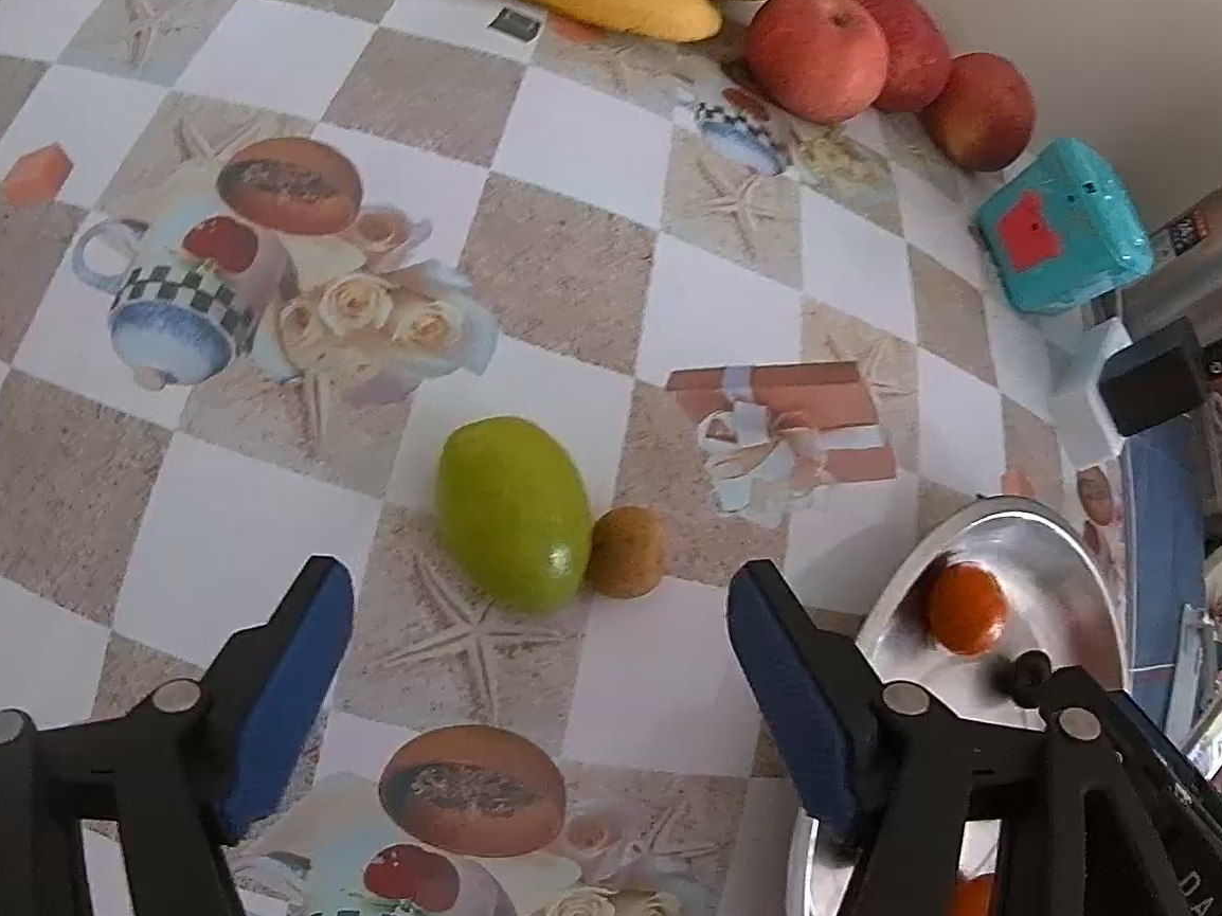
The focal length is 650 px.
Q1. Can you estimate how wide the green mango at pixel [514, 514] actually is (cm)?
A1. 4.0 centimetres, roughly.

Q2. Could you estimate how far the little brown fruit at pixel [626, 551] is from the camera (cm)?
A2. Roughly 17.3 centimetres.

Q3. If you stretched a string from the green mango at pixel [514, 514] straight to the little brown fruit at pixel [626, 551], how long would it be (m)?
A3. My estimate is 0.037 metres.

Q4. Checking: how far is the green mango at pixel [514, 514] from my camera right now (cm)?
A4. 15.6 centimetres from the camera.

